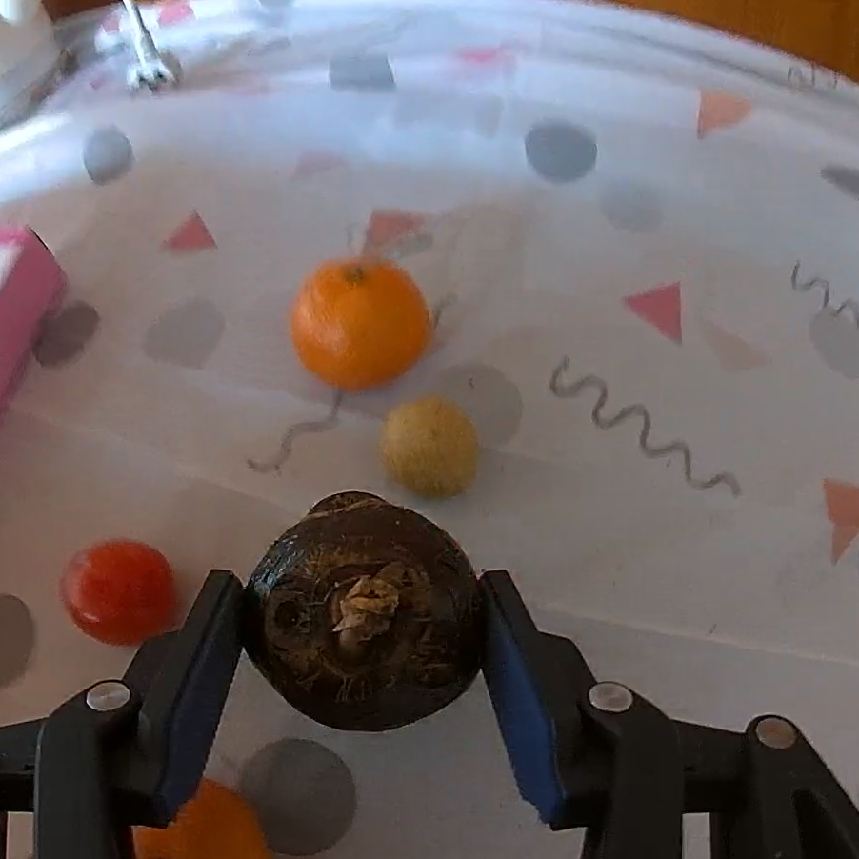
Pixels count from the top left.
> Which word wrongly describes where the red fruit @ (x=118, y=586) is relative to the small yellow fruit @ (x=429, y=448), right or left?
Right
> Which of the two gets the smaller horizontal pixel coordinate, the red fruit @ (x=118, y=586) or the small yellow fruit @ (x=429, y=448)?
The red fruit
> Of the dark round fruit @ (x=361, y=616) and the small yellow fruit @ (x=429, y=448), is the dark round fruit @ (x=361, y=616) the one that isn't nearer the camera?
No
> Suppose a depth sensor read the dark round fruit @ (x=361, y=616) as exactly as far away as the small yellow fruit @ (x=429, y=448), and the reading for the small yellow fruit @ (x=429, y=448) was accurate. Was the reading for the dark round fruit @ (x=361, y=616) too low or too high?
Too high
